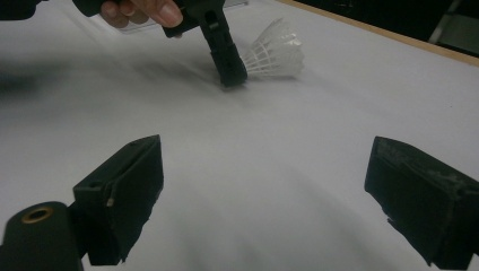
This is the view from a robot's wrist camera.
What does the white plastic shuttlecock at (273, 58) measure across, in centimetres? 5.3 cm
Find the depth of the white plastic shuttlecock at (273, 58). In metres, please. 0.248 m
